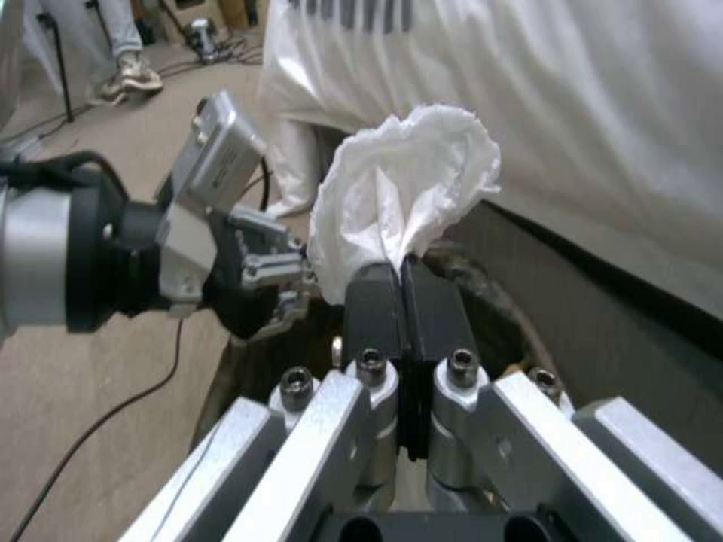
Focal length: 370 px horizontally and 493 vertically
Prompt: Could you estimate how far point <294, 216> is from the camera in centimetres?
Response: 103.1

